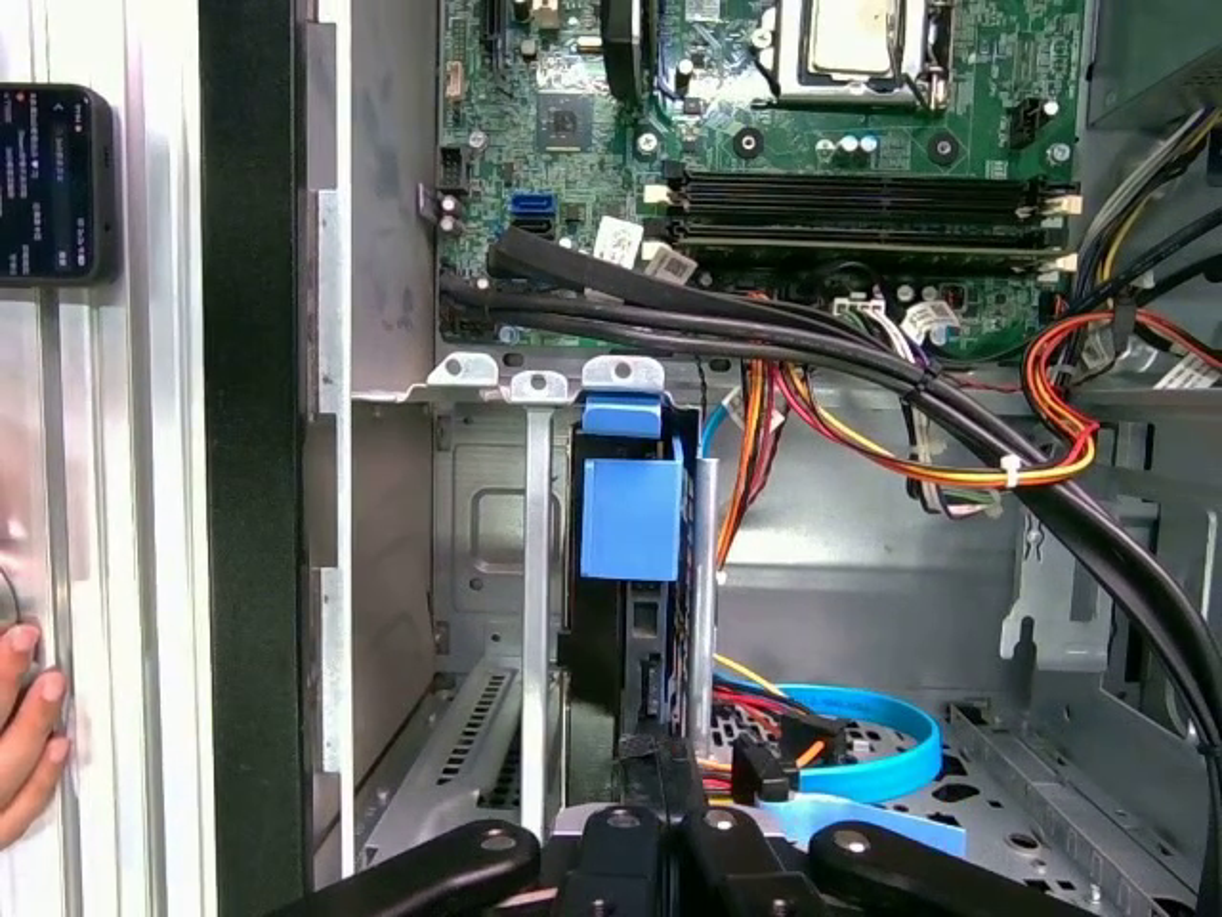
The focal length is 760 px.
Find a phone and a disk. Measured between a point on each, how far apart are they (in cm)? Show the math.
Phone: pixel (48, 182), depth ≈ 30.4 cm
Disk: pixel (642, 640), depth ≈ 17.0 cm
Difference across the image ≈ 28.3 cm
Depth difference = 30.4 - 17.0 = 13.4 cm
Total distance = √(difference across the image² + depth difference²) = √(28.3² + 13.4²) = 31.3 cm
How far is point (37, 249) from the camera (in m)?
0.307
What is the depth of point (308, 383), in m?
0.151
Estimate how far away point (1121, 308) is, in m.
0.249
